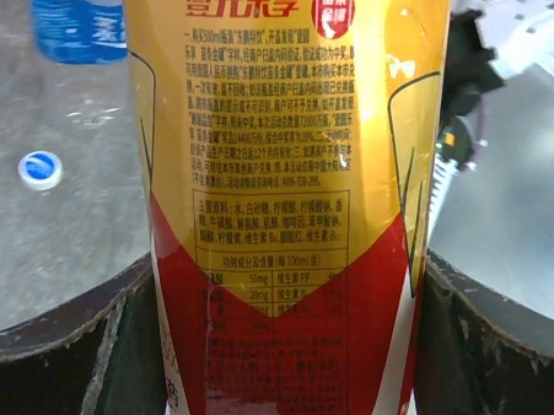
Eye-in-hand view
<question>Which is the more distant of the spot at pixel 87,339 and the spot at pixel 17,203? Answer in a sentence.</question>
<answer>Depth comparison of the spot at pixel 87,339 and the spot at pixel 17,203: the farther is the spot at pixel 17,203.</answer>
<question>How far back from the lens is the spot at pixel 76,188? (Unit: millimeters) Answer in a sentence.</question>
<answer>The spot at pixel 76,188 appears at a camera distance of 427mm.</answer>
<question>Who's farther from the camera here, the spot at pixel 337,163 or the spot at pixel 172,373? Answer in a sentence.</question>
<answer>Of the spot at pixel 337,163 and the spot at pixel 172,373, the one farther from the camera is the spot at pixel 172,373.</answer>
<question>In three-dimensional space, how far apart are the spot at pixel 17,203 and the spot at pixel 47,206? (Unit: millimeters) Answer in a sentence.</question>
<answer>The vector from the spot at pixel 17,203 to the spot at pixel 47,206 has a length of 22mm.</answer>
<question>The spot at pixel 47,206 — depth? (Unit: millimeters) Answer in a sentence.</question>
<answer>The camera sees the spot at pixel 47,206 at a depth of 414mm.</answer>
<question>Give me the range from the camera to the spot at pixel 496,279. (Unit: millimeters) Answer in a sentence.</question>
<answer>From the look of it, the spot at pixel 496,279 is 564mm from the camera.</answer>
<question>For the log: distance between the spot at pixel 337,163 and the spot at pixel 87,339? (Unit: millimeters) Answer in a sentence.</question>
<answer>Measured in 3D, the distance from the spot at pixel 337,163 to the spot at pixel 87,339 is 51mm.</answer>
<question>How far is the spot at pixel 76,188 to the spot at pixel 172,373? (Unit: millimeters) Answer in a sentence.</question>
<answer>The distance from the spot at pixel 76,188 to the spot at pixel 172,373 is 357mm.</answer>
